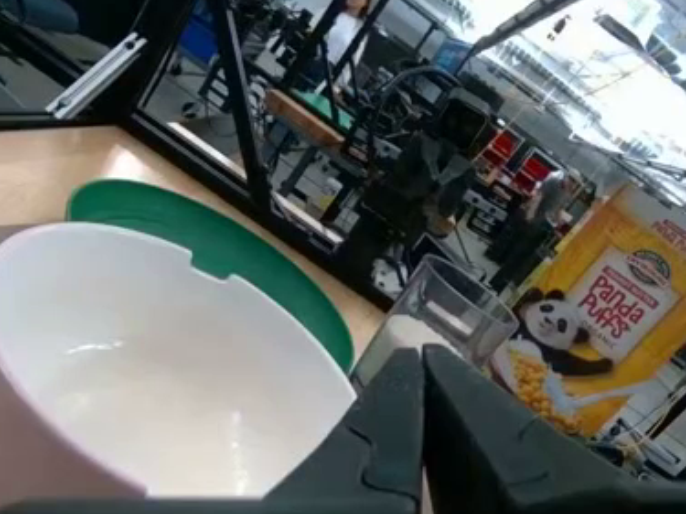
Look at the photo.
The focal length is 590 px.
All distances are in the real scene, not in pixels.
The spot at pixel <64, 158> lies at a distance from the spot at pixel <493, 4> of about 4.33 metres.
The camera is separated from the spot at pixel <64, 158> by 0.61 metres.
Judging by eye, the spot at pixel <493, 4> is 4.34 metres from the camera.
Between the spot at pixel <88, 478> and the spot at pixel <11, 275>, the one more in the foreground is the spot at pixel <88, 478>.
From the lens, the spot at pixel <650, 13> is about 4.87 metres away.
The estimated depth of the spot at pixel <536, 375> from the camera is 0.67 metres.
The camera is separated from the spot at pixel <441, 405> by 0.08 metres.
